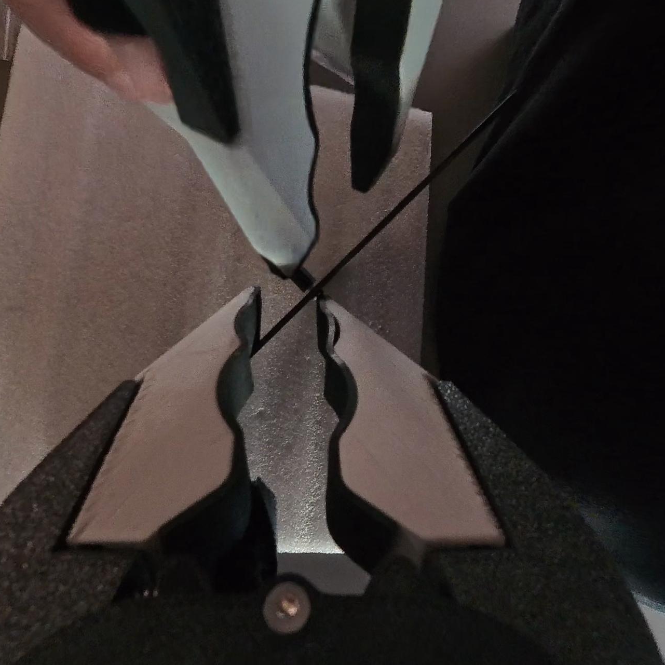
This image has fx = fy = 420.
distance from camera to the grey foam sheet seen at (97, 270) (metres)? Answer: about 0.242m
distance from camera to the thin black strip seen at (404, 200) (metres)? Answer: about 0.295m
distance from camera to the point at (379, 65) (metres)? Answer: about 0.117m
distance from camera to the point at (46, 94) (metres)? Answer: about 0.247m
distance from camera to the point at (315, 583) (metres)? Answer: about 0.257m
